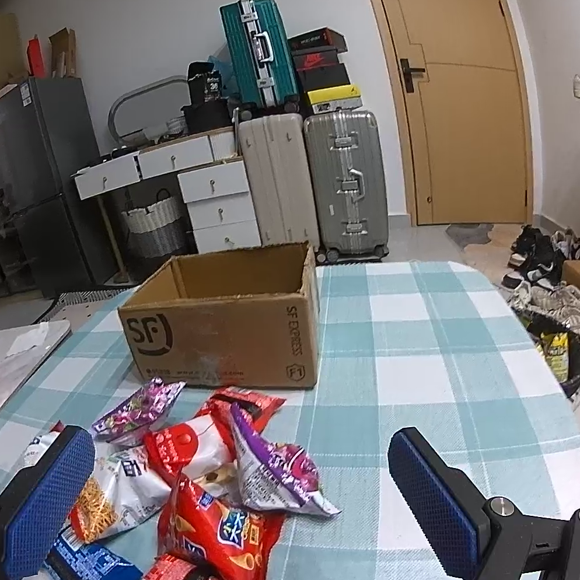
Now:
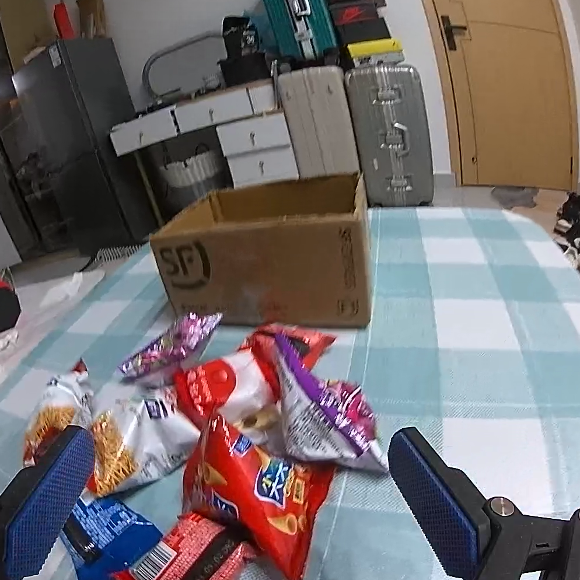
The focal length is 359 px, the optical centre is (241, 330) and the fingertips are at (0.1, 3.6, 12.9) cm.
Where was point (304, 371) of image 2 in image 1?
[255, 437]
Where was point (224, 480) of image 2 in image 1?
[193, 528]
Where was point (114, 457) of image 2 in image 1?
[97, 510]
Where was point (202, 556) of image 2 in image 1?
out of view
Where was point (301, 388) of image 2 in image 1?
[253, 453]
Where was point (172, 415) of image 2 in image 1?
[145, 473]
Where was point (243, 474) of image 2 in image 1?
[207, 523]
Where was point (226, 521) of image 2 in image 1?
[196, 560]
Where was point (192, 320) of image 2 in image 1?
[158, 386]
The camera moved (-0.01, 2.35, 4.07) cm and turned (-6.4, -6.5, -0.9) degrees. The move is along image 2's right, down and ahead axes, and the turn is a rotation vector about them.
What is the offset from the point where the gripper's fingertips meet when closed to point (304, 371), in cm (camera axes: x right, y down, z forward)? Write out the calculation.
Match in image 1: (255, 437)
Lens distortion: too large to triangulate
Estimated depth ≈ 19.8 cm
Right of the camera = (x - centre x) × depth / focal length = (304 - 241) × 19.8 / 359 = 3.5 cm
Down from the camera = (y - centre y) × depth / focal length = (371 - 330) × 19.8 / 359 = 2.3 cm
Offset = (right, down, depth) - fingertips = (3.5, 2.3, 19.8) - (0.1, 3.6, 12.9) = (3.4, -1.3, 6.9) cm
Would closing now pinch that exact spot? no
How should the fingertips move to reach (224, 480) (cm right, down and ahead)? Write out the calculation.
Match in image 1: (193, 528)
Lens distortion: too large to triangulate
Estimated depth ≈ 16.8 cm
Right of the camera ≈ -0.8 cm
Down from the camera ≈ 7.5 cm
Offset = (right, down, depth) - fingertips = (-0.8, 7.5, 16.8) - (0.1, 3.6, 12.9) = (-0.9, 3.9, 3.9) cm
Would closing now pinch that exact spot? no
